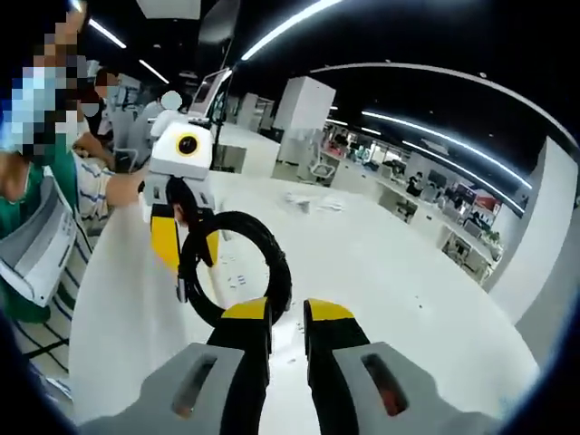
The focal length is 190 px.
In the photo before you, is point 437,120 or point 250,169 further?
point 437,120

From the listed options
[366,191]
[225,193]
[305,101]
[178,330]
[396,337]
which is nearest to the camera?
[178,330]

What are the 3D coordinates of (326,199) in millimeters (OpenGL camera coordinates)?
(134, 57, -659)

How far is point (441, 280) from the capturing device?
0.482 m

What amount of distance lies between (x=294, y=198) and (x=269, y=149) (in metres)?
1.754

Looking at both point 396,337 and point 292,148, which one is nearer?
point 396,337

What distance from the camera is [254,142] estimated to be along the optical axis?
2070mm

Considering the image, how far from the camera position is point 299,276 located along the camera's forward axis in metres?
0.326

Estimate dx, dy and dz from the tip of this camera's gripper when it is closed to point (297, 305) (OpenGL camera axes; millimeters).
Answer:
(3, -79, -137)

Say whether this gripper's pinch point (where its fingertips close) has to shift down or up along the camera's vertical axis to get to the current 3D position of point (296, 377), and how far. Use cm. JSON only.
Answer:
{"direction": "down", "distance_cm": 12.8}

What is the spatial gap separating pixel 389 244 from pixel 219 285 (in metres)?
0.561

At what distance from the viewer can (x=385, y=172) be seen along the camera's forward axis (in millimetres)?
3932

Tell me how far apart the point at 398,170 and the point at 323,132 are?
234.1 centimetres

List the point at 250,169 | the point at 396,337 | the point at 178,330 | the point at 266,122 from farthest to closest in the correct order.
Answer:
the point at 266,122 → the point at 250,169 → the point at 396,337 → the point at 178,330

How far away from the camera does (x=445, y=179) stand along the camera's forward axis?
3.616m

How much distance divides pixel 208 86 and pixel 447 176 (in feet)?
17.424

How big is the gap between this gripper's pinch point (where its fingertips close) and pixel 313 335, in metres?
0.055

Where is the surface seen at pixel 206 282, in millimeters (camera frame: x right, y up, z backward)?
(-118, -95, -247)

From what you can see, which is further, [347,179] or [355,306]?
[347,179]

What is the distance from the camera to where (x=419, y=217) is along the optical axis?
1904 millimetres

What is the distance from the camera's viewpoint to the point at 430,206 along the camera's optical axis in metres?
2.356

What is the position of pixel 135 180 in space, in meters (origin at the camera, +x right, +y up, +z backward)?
(-0.430, 0.100, -0.406)

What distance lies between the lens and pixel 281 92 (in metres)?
4.714

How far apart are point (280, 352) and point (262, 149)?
220.1 cm

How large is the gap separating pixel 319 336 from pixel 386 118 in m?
5.565

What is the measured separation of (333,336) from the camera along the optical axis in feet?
0.228

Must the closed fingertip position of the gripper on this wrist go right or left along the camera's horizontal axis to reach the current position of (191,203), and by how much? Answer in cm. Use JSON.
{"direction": "left", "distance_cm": 11.8}
